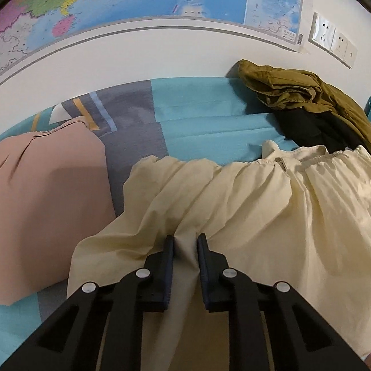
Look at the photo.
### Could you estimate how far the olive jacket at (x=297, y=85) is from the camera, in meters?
0.204 meters.

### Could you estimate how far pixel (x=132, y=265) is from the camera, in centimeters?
8.9 centimeters.

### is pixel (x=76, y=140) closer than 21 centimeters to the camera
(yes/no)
Yes.

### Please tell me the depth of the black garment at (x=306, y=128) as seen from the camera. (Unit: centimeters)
21.3 centimeters.

